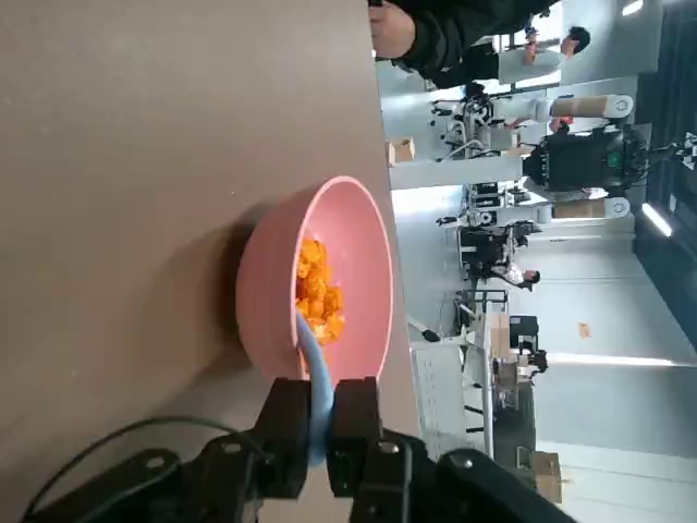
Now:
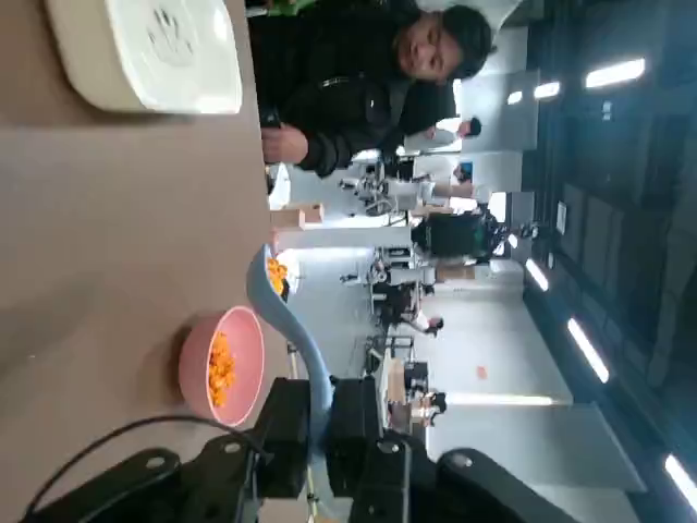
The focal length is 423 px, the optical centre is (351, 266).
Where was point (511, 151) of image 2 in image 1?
[623, 77]
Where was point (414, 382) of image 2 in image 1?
[521, 339]
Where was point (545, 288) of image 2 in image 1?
[667, 233]
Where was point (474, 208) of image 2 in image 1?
[606, 125]
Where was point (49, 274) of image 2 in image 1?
out of view
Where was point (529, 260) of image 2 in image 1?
[645, 205]
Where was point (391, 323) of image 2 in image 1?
[480, 277]
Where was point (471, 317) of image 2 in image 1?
[571, 270]
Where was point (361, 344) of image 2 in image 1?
[450, 299]
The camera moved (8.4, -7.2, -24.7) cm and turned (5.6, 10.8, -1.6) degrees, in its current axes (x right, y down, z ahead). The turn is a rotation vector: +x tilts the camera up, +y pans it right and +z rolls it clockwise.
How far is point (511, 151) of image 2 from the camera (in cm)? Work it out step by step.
Same point in image 1: (623, 77)
Lens distortion: small
With the camera's turn undone = (623, 77) rotated by (-5.6, -10.8, 1.6) degrees = (518, 145)
Parallax in x = 518 - 511 = 7 px, too small to triangulate
Depth ≈ 795.4 cm
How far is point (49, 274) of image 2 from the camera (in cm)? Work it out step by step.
Same point in image 1: out of view, so can't triangulate
Depth ≈ 30.4 cm
